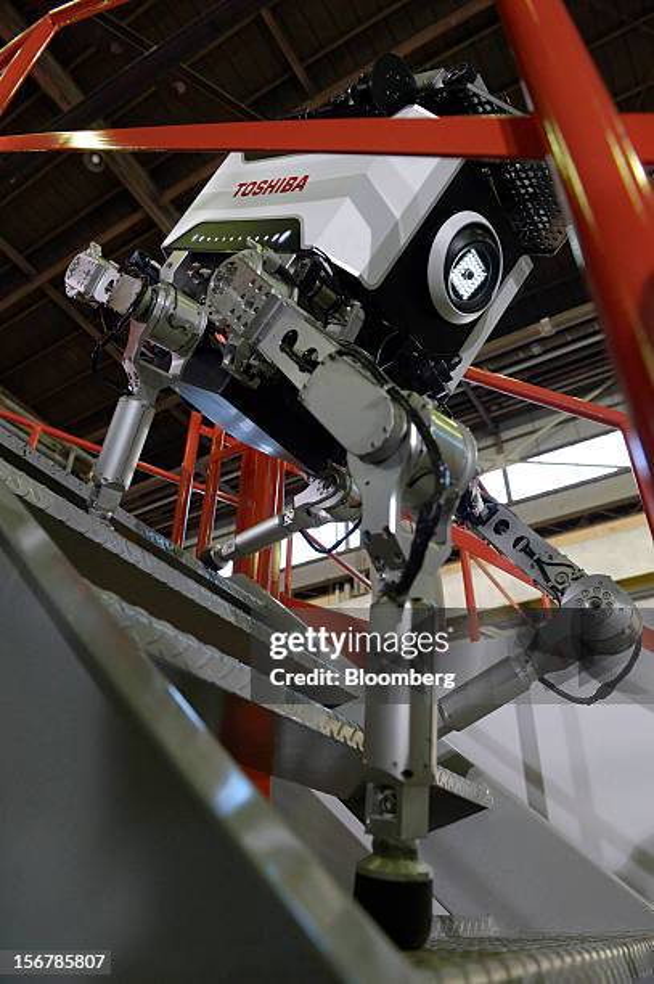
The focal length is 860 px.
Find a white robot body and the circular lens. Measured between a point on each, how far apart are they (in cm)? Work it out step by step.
White robot body: pixel (322, 203), depth ≈ 111.9 cm
Circular lens: pixel (471, 269), depth ≈ 115.1 cm
Gap across the image ≈ 21.3 cm
Depth gap = 115.1 − 111.9 = 3.2 cm
Total distance = √(gap across the image² + depth gap²) = √(21.3² + 3.2²) = 21.5 cm
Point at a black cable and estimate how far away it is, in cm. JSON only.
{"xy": [601, 687], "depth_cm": 125.5}
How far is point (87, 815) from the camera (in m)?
0.564
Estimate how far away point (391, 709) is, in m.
0.719
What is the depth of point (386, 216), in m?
1.094
